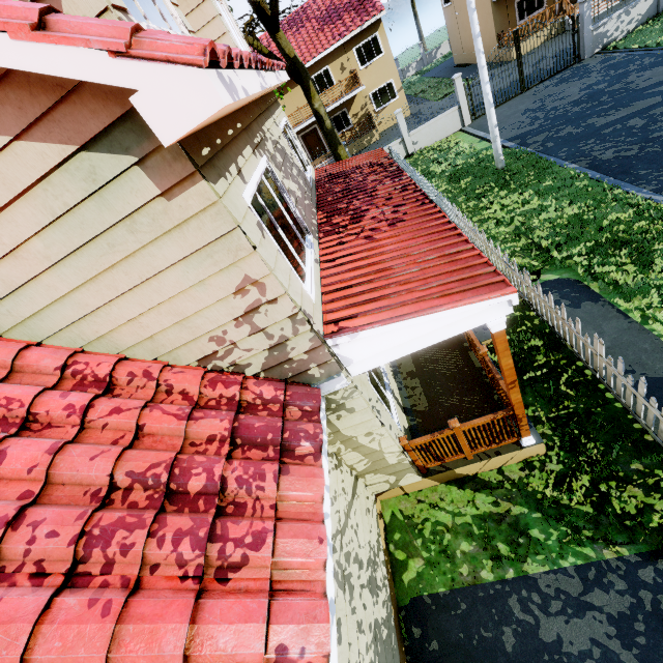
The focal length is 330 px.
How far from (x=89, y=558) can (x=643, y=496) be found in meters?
6.36

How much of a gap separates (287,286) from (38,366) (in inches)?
97.9

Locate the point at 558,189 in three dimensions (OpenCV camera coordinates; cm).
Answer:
(724, -454, 1055)

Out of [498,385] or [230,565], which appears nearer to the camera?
[230,565]

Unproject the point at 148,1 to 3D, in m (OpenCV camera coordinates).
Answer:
(-1.72, -3.11, 3.12)

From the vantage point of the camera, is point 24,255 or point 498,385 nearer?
point 24,255

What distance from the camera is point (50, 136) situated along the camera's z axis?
2.33 m

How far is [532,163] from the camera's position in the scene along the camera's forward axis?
12.2m

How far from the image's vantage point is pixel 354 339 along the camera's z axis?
368cm

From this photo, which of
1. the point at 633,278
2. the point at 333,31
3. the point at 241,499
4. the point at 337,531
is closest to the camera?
the point at 241,499

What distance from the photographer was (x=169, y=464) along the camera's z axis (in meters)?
2.75

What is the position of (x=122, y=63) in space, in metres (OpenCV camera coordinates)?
(-1.20, -1.54, 1.91)

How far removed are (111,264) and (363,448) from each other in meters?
3.92

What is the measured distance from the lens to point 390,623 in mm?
4383

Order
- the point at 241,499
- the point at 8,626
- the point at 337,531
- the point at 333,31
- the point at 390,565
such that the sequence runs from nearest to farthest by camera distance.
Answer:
the point at 8,626 → the point at 241,499 → the point at 337,531 → the point at 390,565 → the point at 333,31

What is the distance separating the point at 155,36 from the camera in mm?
1966

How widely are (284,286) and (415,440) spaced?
11.1 ft

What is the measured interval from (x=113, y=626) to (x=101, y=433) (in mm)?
1470

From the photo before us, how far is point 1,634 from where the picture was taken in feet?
5.98

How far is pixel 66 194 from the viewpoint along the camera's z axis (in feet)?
8.45

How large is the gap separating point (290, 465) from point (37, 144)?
3186 mm

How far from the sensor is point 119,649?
6.30 ft

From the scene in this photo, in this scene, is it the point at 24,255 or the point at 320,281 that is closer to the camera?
the point at 24,255
